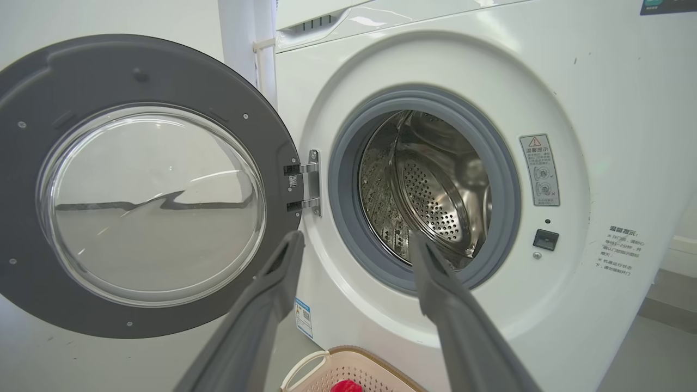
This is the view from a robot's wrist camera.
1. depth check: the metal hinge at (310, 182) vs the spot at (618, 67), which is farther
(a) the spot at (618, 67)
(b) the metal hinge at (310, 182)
b
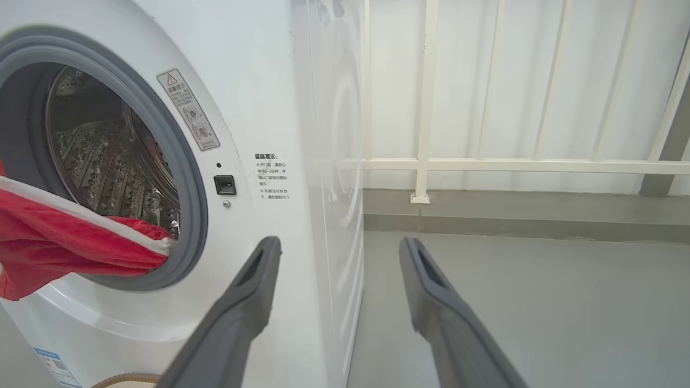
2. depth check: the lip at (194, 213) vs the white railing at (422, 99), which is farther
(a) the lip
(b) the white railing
b
